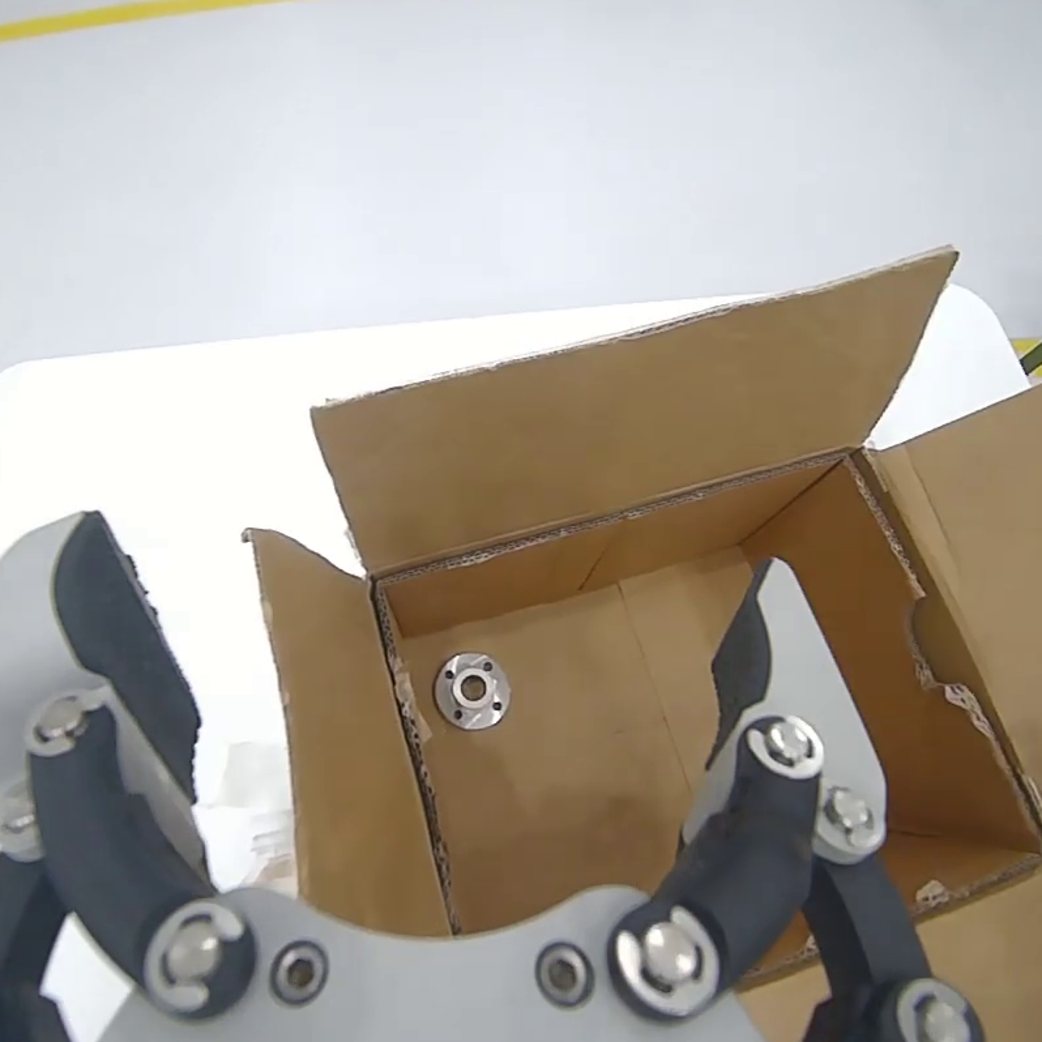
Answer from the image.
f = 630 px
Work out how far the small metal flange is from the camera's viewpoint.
47.4 cm
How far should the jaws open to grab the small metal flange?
5.7 cm
